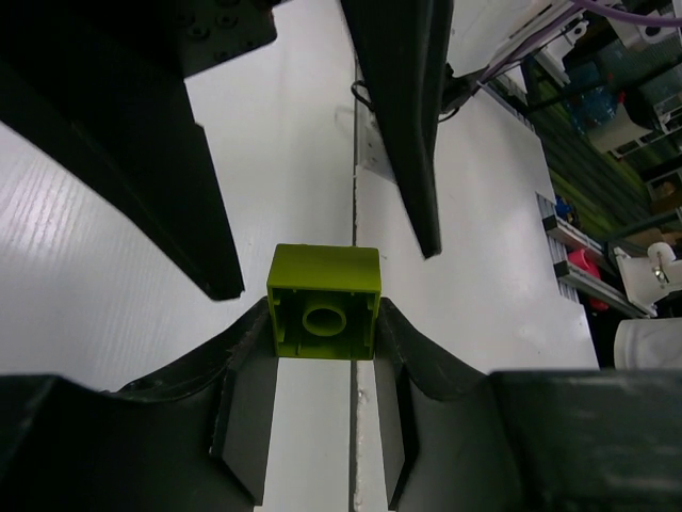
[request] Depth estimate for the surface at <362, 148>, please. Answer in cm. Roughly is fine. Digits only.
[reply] 56
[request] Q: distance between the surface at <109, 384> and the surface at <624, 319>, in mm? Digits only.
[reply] 1132
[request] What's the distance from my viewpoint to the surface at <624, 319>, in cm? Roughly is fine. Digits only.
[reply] 102
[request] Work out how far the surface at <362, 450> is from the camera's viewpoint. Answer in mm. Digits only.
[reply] 389
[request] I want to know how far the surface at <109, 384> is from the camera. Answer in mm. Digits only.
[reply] 283
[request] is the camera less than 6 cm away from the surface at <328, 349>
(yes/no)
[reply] no
